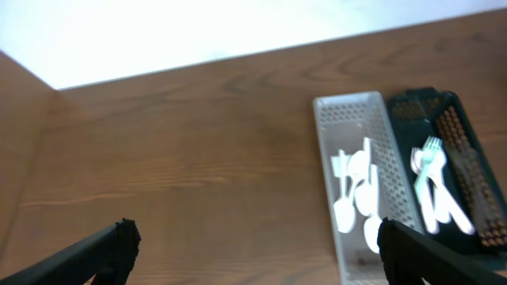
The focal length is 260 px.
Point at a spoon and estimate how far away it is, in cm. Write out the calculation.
Position in the image: (370, 233)
Edge pixels: (370, 248), (377, 168)
Size in pixels = √((377 − 370)² + (248 − 168)²) = 80 px
Actual size ≈ 15.4 cm
Distance from the camera = focal length × actual size / size in pixels = 260 × 15.4 / 80 = 50.0 cm
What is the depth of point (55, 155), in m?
0.66
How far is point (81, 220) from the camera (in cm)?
56.7
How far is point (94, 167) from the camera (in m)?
0.62
